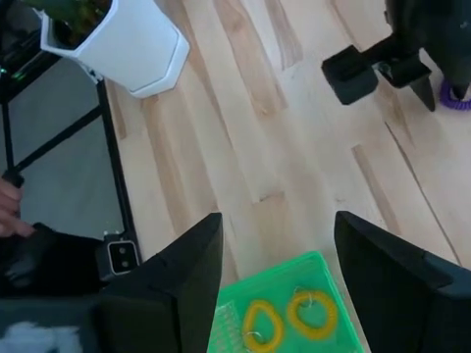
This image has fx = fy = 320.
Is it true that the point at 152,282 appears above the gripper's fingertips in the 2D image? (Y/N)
N
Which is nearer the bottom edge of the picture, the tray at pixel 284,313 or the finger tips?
the tray at pixel 284,313
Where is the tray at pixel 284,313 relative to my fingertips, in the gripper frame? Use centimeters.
right: 2.2, down: 21.0, forward: 18.0
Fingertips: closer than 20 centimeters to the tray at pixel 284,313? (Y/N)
N
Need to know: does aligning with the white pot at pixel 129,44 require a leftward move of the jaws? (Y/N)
Y
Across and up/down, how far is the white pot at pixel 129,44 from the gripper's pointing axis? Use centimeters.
left: 16.4, up: 6.9
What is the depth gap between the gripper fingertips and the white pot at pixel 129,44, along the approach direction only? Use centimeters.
32.3
